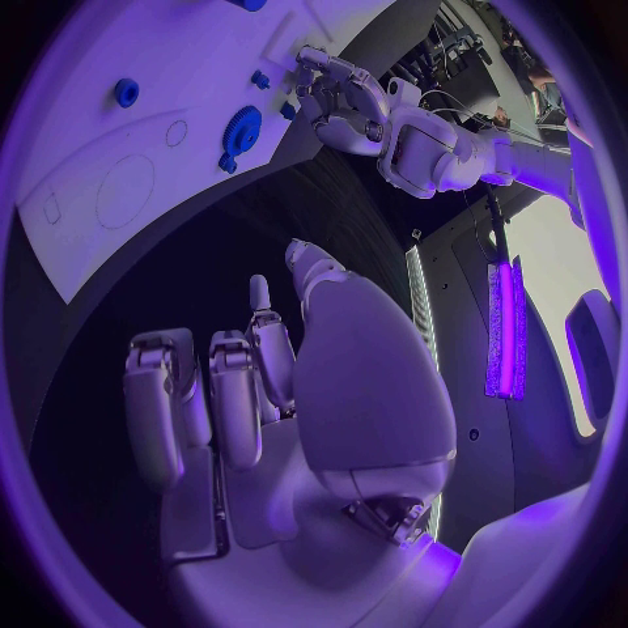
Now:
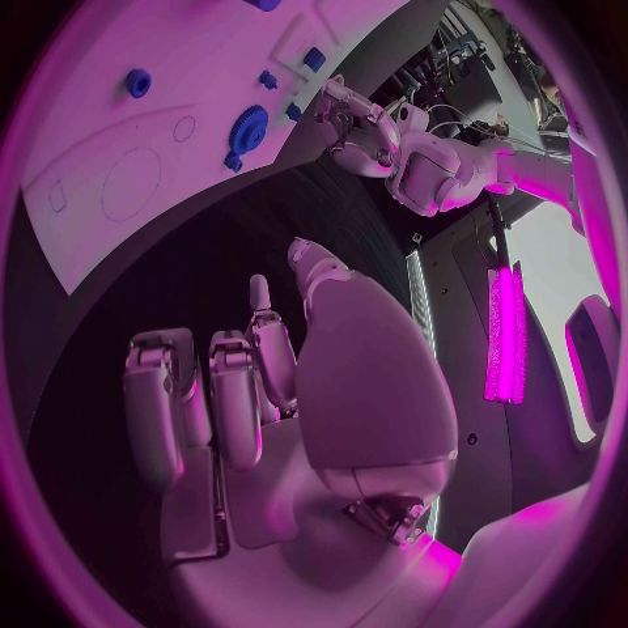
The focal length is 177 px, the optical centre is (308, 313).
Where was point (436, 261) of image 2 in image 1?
[435, 256]
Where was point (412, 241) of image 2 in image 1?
[412, 237]
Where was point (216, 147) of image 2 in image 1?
[210, 149]
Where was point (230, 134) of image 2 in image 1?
[224, 135]
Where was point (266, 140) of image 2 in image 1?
[260, 140]
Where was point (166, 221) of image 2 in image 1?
[163, 225]
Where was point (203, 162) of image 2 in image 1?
[197, 165]
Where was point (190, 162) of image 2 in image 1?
[184, 166]
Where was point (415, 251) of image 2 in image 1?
[414, 247]
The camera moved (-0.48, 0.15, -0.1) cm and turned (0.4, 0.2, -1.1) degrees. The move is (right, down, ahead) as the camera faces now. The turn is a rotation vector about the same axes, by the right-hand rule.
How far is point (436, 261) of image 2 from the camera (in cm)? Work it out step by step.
In image 1: (435, 256)
Lens distortion: too large to triangulate
Depth by eye ≈ 189.7 cm
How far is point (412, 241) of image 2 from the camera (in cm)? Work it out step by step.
In image 1: (412, 237)
Lens distortion: too large to triangulate
Depth by eye ≈ 234.6 cm
